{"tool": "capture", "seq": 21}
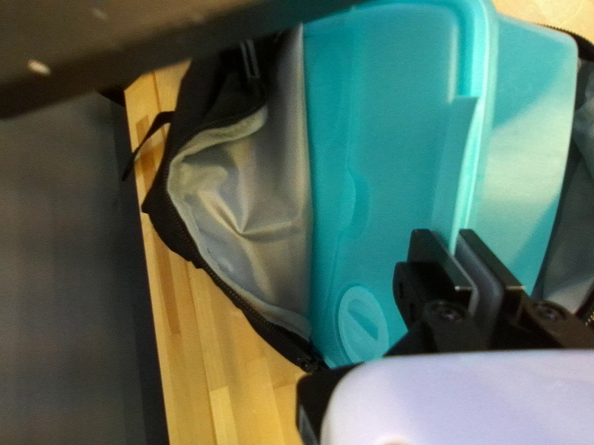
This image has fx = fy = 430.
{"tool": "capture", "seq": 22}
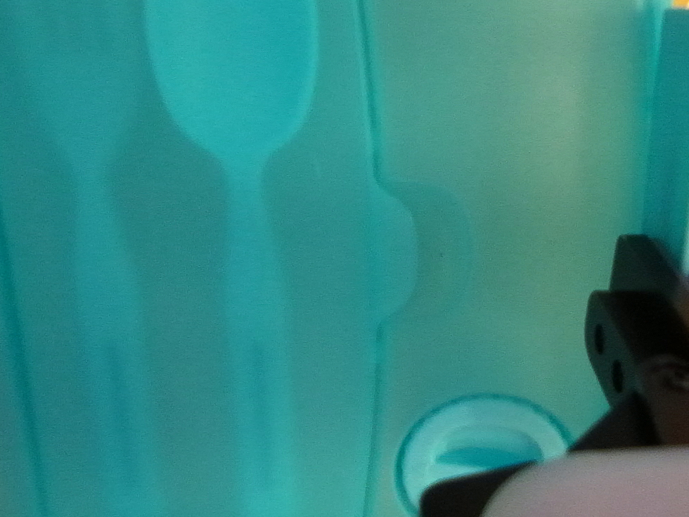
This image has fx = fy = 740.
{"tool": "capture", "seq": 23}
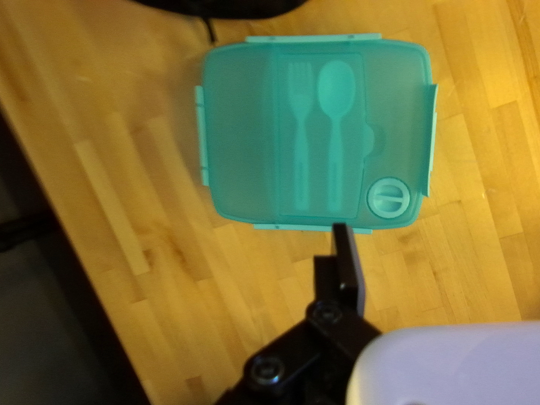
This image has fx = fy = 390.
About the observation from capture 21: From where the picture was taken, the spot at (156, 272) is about 0.53m away.
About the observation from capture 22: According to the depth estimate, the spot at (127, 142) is 0.17m from the camera.
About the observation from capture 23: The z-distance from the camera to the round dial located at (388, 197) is 0.39m.
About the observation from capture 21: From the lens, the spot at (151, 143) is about 0.56m away.
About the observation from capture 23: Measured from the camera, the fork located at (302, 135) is 0.40m away.
